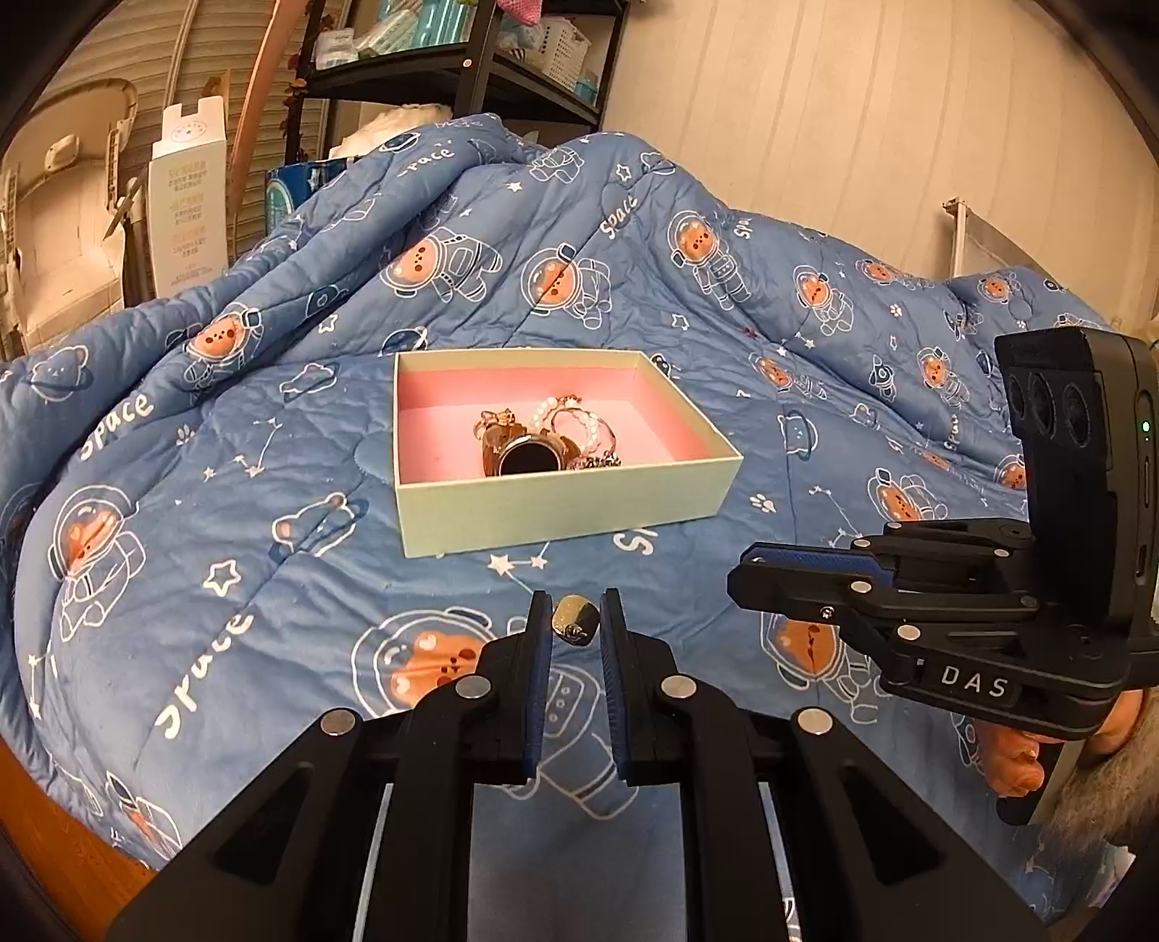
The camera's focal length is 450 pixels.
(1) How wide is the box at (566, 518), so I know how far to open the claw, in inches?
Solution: 8.5 in
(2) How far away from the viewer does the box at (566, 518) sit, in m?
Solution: 0.239 m
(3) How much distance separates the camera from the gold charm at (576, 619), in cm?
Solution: 12.1 cm
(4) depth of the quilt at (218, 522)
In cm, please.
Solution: 19.0 cm
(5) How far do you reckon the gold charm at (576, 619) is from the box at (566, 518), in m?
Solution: 0.120 m
